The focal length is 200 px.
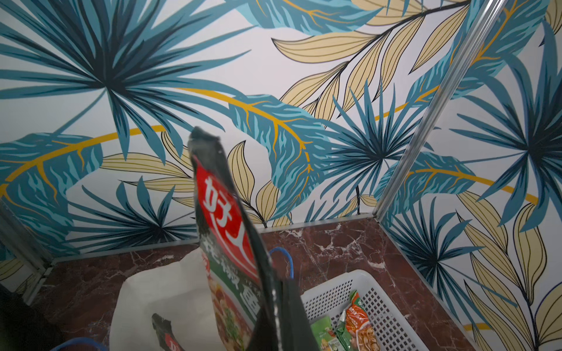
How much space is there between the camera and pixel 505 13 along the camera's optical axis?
502mm

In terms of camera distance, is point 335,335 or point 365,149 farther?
point 365,149

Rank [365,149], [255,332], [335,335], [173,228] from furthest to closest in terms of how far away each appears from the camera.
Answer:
[365,149] → [173,228] → [335,335] → [255,332]

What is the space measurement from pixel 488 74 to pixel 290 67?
0.549 meters

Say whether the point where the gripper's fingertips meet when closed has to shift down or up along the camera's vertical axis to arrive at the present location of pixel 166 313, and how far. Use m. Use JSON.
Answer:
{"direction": "down", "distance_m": 0.210}

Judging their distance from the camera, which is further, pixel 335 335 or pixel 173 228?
pixel 173 228

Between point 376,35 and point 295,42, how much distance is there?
0.218m

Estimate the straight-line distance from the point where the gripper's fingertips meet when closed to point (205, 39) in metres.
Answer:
0.471

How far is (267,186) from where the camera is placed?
0.671 m

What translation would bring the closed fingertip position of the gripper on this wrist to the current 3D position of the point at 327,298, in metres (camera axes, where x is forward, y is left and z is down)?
(0.425, -0.125, 0.256)

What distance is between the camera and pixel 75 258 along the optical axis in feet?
1.903

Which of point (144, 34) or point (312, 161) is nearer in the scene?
point (144, 34)

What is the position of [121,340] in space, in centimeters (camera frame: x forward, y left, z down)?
(26.0, 21.1, 20.7)

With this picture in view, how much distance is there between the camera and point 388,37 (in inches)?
20.20

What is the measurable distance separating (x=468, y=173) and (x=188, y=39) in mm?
819

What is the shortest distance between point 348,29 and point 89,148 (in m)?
0.668

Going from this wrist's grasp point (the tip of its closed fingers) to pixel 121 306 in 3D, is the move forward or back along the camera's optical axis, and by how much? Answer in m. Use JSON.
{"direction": "forward", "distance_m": 0.184}

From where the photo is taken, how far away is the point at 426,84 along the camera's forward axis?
62.3 centimetres

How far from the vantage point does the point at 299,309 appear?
0.072 meters

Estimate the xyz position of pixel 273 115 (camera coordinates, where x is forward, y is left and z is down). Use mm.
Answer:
(543, 19, -151)

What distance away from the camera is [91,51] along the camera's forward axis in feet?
1.208

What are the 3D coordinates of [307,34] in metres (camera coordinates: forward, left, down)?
(0.459, -0.063, -0.306)

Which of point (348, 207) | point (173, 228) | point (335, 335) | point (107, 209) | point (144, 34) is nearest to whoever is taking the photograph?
point (144, 34)

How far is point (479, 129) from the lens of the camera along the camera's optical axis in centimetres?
56.1

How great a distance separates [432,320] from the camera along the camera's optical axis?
58.3 cm

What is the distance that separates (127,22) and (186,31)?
100 millimetres

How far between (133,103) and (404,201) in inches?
37.28
